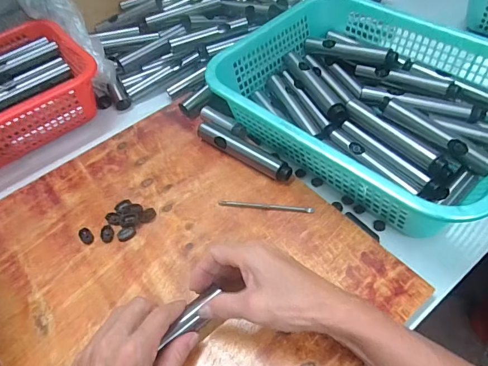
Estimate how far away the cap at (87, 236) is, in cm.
46.5
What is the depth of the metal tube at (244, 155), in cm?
51.4
